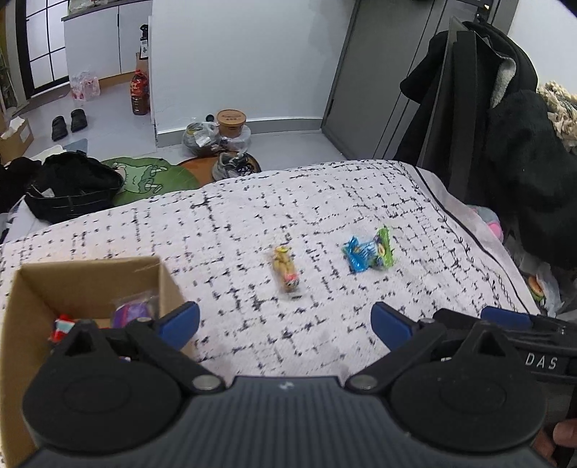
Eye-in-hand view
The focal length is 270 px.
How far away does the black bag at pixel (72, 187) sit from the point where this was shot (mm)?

The black bag at pixel (72, 187) sits about 701 millimeters away.

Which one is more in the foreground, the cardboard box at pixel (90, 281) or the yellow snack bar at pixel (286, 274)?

The closer one is the cardboard box.

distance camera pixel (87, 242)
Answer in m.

It's about 0.285 meters away.

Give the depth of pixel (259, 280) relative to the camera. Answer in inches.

I'd estimate 11.7 inches.

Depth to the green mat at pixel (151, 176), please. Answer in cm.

Close to 102.7 centimeters.

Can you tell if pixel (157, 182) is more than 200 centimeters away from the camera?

no

